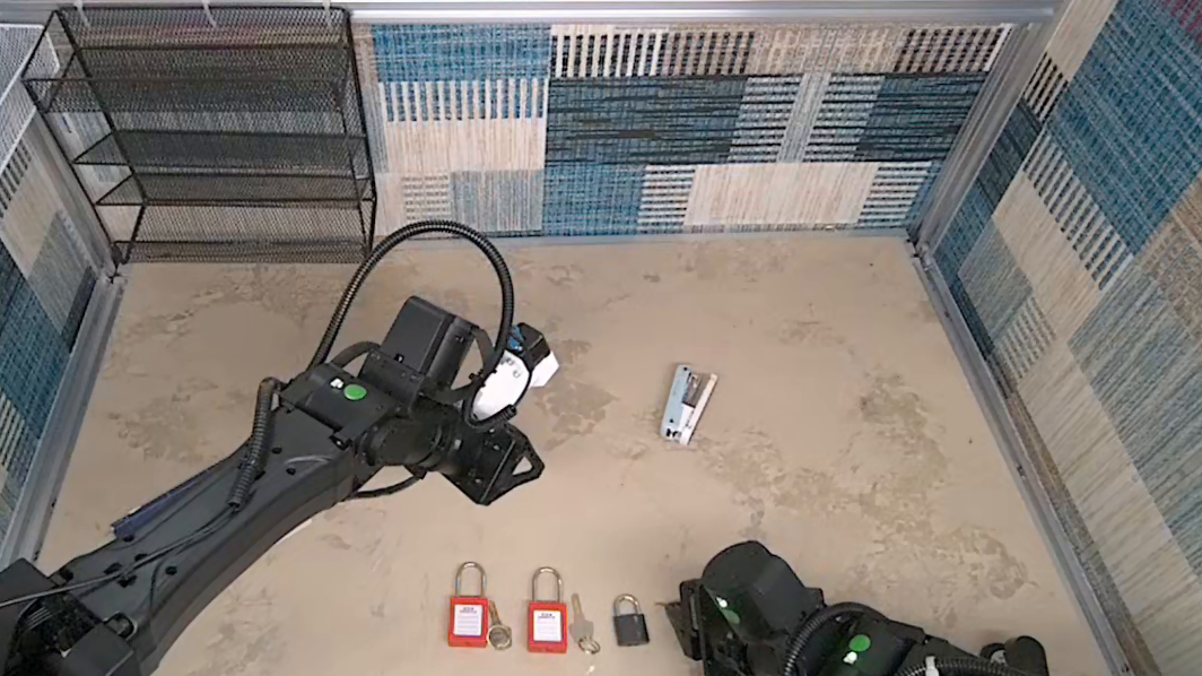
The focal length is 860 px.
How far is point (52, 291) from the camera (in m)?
1.129
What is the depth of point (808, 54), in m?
1.071
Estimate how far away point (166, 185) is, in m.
1.182
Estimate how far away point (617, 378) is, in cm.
108.4
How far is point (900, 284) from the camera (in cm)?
120.1
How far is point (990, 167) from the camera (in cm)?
113.9
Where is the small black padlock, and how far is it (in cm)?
(632, 627), 88.2 cm
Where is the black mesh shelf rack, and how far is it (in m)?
(206, 135), 1.132 m
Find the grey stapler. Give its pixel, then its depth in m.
(691, 390), 1.050 m
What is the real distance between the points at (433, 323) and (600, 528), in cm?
41.8
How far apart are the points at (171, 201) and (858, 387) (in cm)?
93.8
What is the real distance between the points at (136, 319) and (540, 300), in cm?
55.0
